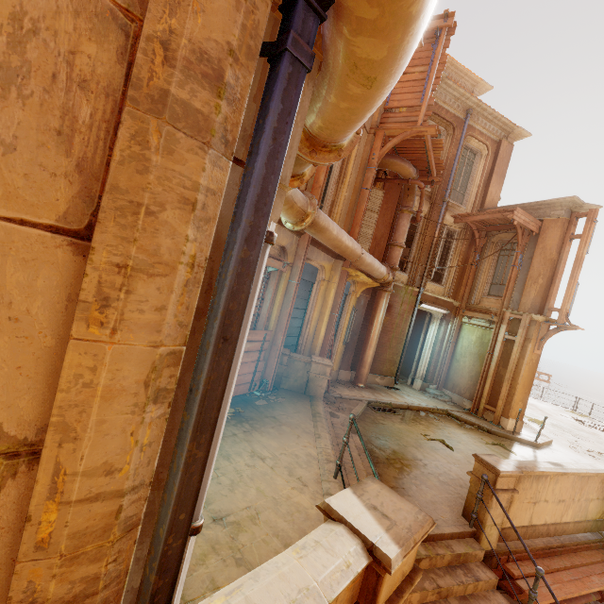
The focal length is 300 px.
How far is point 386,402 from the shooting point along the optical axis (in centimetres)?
1098

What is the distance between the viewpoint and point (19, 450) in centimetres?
94

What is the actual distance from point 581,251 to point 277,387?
11.8 m

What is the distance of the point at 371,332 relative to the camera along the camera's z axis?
1205cm

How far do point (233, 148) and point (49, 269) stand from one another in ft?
2.34

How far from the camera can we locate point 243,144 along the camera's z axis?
1.48 metres

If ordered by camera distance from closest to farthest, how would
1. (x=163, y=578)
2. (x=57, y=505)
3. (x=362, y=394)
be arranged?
(x=57, y=505) < (x=163, y=578) < (x=362, y=394)

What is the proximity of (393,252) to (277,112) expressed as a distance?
11391 mm

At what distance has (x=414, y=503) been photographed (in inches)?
222

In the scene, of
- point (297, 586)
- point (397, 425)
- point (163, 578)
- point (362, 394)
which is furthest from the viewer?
point (362, 394)

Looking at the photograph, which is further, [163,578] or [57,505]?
[163,578]

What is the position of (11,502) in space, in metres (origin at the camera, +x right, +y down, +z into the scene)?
(-0.91, 0.63, 0.95)

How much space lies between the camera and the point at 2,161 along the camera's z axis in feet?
2.61

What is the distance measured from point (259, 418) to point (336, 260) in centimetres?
536

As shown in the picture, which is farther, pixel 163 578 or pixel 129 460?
pixel 163 578

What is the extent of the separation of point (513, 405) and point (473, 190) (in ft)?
31.4

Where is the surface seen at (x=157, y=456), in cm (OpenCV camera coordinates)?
(-55, 58, 114)

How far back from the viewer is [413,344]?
1578 centimetres

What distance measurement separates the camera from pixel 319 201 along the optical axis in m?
7.34

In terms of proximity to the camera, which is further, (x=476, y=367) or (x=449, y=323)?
(x=449, y=323)

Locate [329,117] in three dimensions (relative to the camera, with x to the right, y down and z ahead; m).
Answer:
(0.18, -1.22, 2.00)

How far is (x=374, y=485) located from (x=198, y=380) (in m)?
2.01

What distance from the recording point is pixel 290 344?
8.80 m
